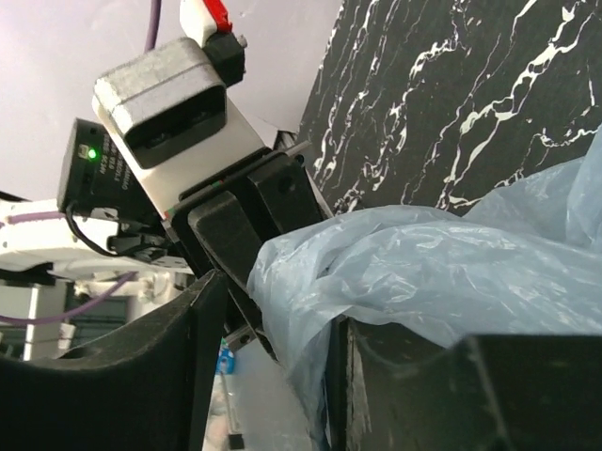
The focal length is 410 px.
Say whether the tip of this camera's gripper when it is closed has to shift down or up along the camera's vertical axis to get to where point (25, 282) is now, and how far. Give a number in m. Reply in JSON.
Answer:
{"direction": "down", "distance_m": 0.042}

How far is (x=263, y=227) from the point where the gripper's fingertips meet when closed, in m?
0.04

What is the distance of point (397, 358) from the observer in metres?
0.07

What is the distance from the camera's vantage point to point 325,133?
0.59 m

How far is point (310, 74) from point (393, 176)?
35.8 centimetres

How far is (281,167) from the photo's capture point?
17.6 cm

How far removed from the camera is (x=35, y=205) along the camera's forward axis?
374 mm

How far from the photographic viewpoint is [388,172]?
1.436 feet

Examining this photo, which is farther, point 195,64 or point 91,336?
point 91,336

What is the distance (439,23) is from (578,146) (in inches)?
7.93

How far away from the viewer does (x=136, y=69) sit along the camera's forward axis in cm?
14.2

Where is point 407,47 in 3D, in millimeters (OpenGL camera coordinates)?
(112, 188, -432)

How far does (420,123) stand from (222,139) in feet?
0.88

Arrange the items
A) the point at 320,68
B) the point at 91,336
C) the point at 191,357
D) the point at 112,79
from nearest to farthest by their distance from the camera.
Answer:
1. the point at 191,357
2. the point at 112,79
3. the point at 320,68
4. the point at 91,336

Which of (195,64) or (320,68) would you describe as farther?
(320,68)

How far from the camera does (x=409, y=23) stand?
43.5cm

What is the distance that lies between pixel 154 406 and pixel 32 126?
2.343ft

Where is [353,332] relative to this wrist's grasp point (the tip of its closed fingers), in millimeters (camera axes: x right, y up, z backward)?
(23, -4, 62)

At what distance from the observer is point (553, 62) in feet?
0.91

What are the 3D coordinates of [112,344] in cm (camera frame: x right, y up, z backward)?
(-3.7, -2.3, -7.8)

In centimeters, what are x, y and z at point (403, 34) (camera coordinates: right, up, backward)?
(11.1, 20.6, -44.2)

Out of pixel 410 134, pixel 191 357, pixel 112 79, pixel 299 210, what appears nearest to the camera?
pixel 191 357

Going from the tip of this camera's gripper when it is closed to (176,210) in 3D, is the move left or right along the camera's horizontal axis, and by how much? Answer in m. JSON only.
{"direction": "left", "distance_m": 0.042}

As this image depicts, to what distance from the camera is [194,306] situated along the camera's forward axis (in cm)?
10.3

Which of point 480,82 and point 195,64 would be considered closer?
point 195,64

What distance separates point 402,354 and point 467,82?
33.6 centimetres

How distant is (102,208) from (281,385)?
1.583 ft
